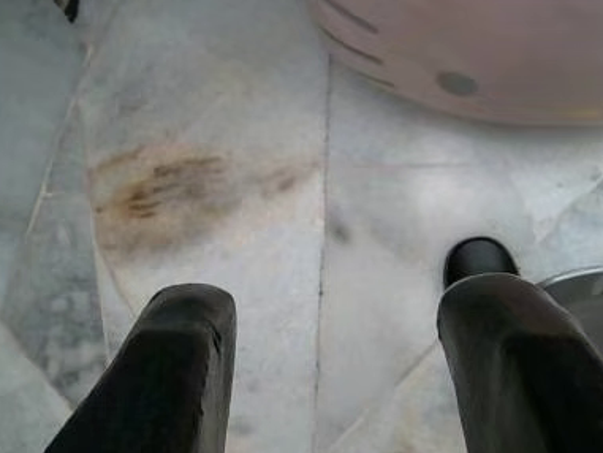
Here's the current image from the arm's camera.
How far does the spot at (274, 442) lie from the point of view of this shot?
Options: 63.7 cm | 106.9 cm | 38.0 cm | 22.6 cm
63.7 cm
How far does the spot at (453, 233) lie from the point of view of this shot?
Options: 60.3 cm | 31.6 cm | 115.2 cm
60.3 cm
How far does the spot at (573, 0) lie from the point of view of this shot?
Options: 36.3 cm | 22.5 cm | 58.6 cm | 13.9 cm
36.3 cm
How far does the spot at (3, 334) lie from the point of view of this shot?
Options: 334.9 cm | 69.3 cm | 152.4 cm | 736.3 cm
69.3 cm
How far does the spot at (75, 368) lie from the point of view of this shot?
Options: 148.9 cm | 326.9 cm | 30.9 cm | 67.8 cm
67.8 cm
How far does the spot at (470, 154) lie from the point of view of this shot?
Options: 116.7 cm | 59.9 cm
59.9 cm
